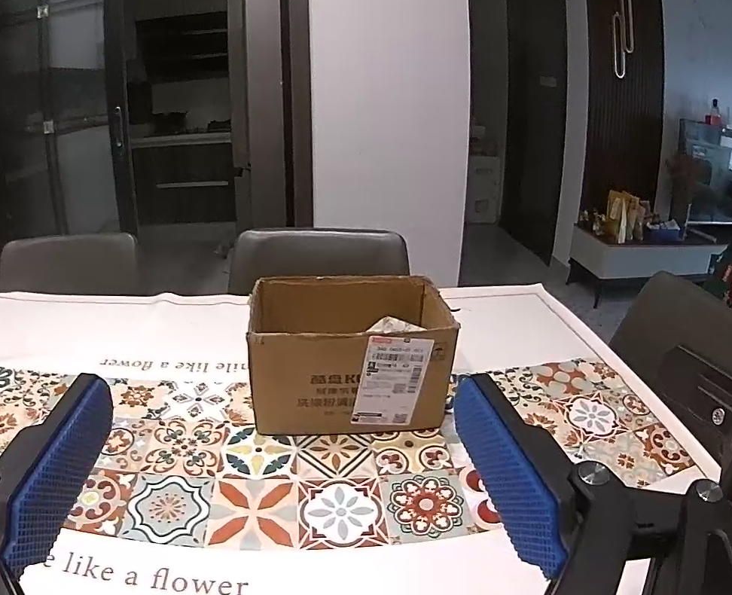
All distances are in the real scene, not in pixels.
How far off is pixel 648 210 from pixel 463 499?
9.053 feet

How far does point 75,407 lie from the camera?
0.09 m

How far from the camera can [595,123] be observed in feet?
7.91

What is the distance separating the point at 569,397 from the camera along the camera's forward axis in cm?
62.7

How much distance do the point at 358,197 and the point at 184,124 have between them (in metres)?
2.56

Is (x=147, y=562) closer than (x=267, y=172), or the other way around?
(x=147, y=562)

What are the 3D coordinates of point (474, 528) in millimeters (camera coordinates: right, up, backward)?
(120, -237, -428)

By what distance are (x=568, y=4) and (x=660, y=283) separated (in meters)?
2.49

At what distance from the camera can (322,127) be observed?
1.54 metres

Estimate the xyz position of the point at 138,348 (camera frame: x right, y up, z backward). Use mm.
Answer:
(-368, -90, -693)

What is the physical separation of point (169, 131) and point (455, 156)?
273.3 cm

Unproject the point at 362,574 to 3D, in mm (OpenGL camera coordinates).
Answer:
(8, -258, -377)

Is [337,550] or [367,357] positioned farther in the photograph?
[367,357]

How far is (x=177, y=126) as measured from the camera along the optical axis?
345.3 cm

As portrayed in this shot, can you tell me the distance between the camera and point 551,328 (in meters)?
0.81

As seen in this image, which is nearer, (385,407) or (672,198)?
(385,407)

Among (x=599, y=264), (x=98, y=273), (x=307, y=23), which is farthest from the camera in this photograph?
(x=599, y=264)

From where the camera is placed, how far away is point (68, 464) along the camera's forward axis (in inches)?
3.24

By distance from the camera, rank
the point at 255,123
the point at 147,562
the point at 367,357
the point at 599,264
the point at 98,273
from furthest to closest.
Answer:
the point at 599,264
the point at 255,123
the point at 98,273
the point at 367,357
the point at 147,562

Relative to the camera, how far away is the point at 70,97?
1.43 metres

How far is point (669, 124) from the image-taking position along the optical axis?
8.086 ft

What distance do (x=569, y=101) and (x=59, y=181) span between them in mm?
2887

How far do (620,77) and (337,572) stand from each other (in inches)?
113.17
